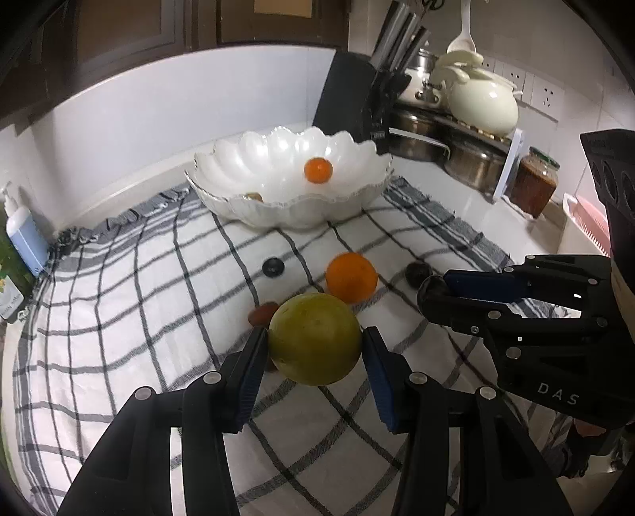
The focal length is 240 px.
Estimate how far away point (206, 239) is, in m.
0.281
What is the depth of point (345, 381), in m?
0.170
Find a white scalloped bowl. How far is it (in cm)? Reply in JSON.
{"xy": [265, 165], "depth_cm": 39.5}
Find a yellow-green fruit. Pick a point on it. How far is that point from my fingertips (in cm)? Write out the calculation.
Where the fingertips would meet: pixel (314, 333), depth ≈ 13.1 cm
Yellow-green fruit: pixel (314, 330), depth ≈ 10.1 cm
Forward = object depth - fingertip depth = 10.1 - 13.1 = -3.0 cm
Right of the fingertips ≈ 0.0 cm
Down from the fingertips ≈ -0.9 cm
Straight-line distance = √(forward² + right² + down²) = √((-3.0)² + 0.0² + (-0.9)²) = 3.1 cm
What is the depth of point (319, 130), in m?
0.401
